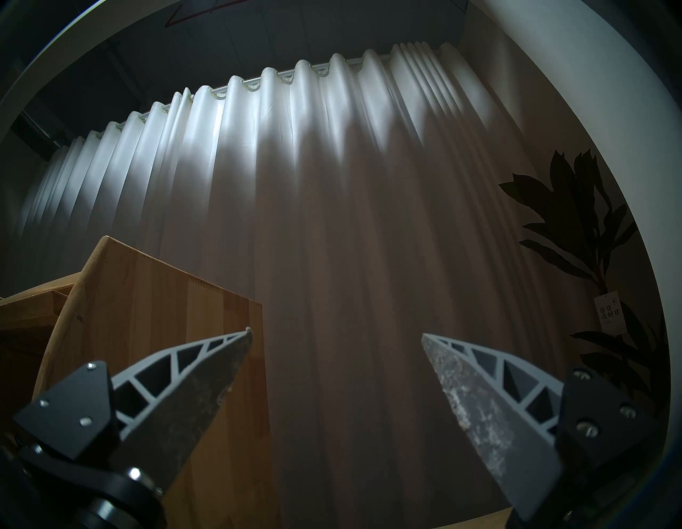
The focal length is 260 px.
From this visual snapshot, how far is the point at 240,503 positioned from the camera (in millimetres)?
265

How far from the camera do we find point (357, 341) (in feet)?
2.959

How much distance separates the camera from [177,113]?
4.715 feet

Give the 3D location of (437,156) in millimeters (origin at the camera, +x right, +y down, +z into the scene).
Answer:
(463, -486, 1151)

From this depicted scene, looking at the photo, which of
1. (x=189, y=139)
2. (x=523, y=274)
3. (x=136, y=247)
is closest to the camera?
(x=523, y=274)

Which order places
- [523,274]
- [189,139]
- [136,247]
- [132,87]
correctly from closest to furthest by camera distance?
1. [523,274]
2. [136,247]
3. [189,139]
4. [132,87]

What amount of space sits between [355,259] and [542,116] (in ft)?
3.801

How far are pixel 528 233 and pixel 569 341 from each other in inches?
17.65

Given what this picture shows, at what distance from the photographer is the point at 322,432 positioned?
0.810m

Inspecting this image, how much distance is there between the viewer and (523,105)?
3.834 feet

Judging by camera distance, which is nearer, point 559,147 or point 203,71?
point 559,147

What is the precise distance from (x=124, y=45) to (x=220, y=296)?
4152mm

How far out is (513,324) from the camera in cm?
87.3

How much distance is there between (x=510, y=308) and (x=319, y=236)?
78.4 cm

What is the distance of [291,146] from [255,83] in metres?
0.700

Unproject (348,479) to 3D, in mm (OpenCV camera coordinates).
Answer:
(37, 689, 738)

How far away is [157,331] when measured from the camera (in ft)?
0.746

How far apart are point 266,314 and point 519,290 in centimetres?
97.3

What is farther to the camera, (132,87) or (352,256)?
(132,87)

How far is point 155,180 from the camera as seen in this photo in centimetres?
126.7

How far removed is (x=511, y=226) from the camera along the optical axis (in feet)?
3.277

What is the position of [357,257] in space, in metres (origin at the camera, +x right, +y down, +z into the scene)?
(0.079, -0.017, 1.024)

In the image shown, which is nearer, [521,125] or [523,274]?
[523,274]
